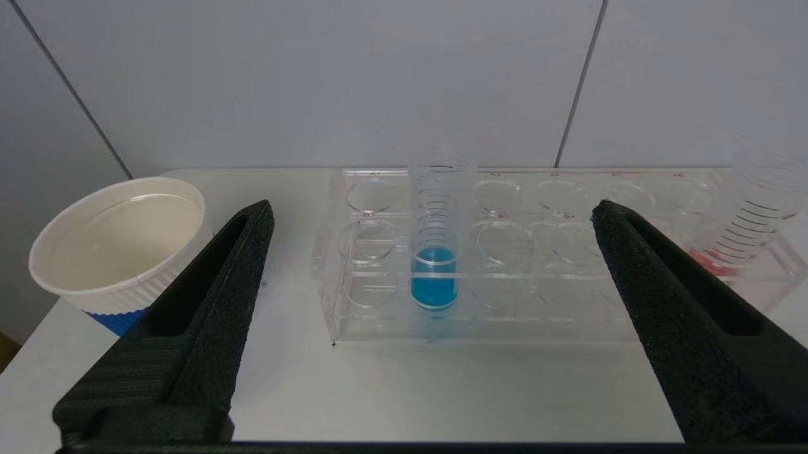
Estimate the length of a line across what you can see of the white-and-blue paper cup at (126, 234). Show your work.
True size ≈ 8.7 cm
Edge pixels: (65, 299), (179, 179)
Size in pixels = √((179 − 65)² + (299 − 179)²) = 166 px
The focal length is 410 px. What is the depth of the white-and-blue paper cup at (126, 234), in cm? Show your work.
Depth = focal length × true size / size in pixels = 410 × 8.7 / 166 = 21.5 cm
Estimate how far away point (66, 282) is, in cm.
19.8
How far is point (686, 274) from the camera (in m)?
0.088
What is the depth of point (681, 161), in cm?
35.7
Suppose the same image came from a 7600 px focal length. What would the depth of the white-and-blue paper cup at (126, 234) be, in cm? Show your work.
Depth = focal length × true size / size in pixels = 7600 × 8.7 / 166 = 398.3 cm
